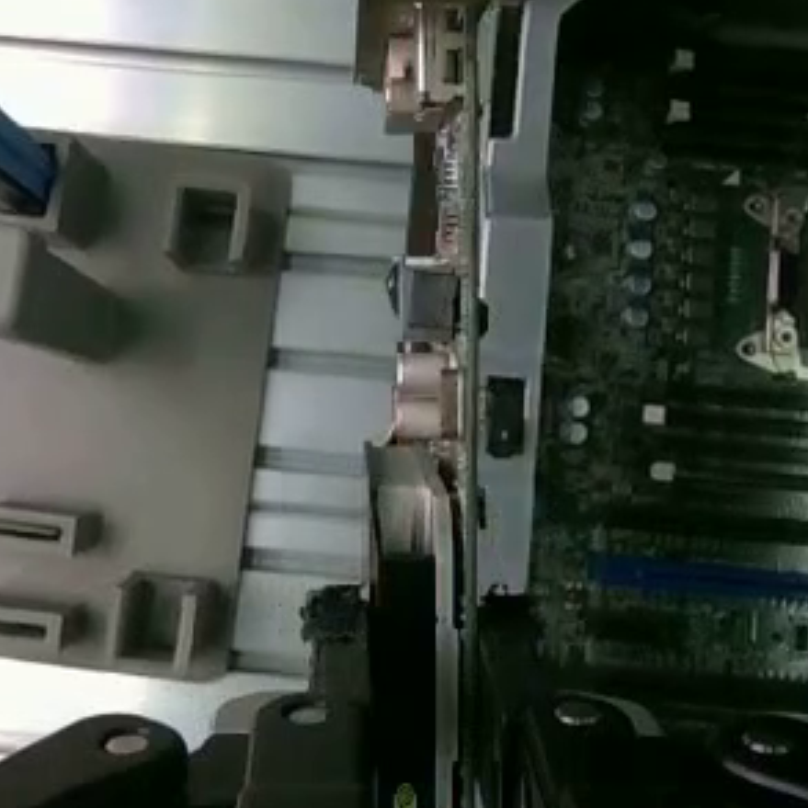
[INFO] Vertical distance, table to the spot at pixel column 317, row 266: 0 millimetres
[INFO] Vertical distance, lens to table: 435 millimetres
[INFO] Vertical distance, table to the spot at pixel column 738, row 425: 19 millimetres
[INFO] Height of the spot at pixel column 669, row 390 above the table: 20 millimetres
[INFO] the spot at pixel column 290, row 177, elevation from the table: 0 millimetres
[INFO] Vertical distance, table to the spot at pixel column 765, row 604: 17 millimetres
